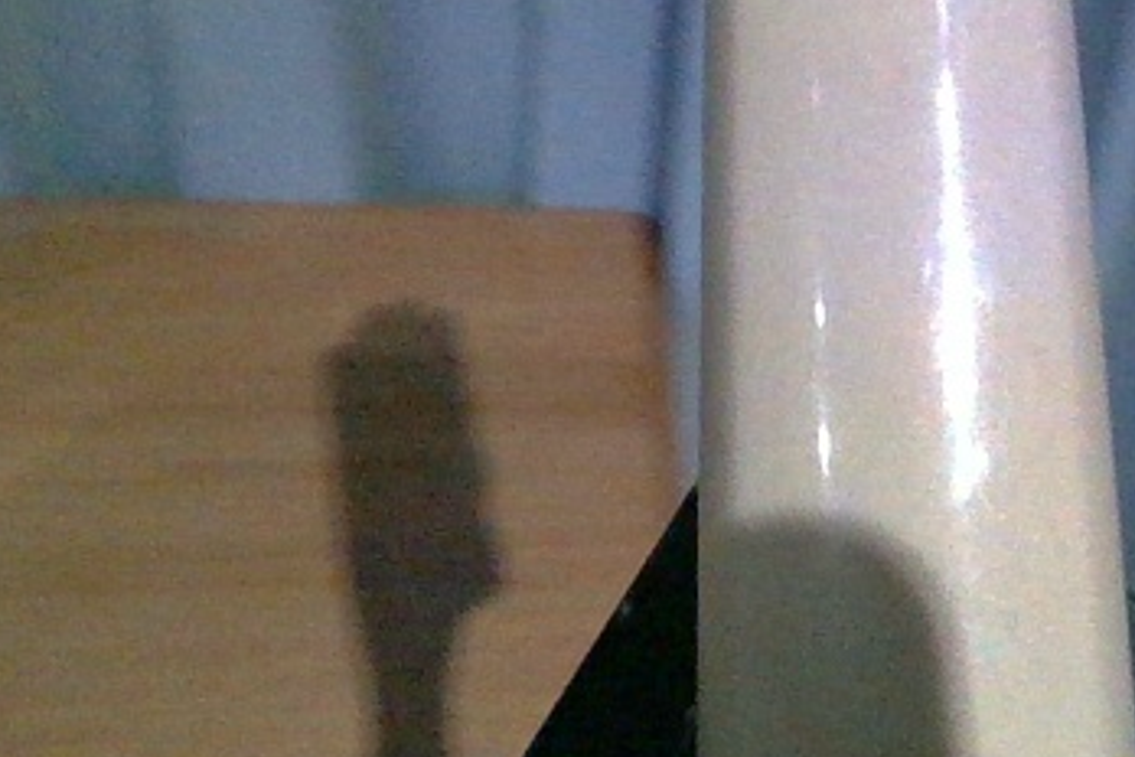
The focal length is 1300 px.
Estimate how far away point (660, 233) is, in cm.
72.1
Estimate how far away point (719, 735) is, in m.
0.07
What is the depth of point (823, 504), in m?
0.07
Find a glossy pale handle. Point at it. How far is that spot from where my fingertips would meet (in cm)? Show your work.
Where the fingertips would meet: at (850, 513), depth ≈ 10.0 cm
Glossy pale handle: at (918, 664), depth ≈ 6.6 cm
Ahead = object depth - fingertip depth = 6.6 - 10.0 = -3.4 cm
Right of the fingertips ≈ 0.1 cm
Down from the fingertips ≈ 0.0 cm
Straight-line distance = √(ahead² + right² + down²) = √((-3.4)² + 0.1² + 0.0²) = 3.4 cm
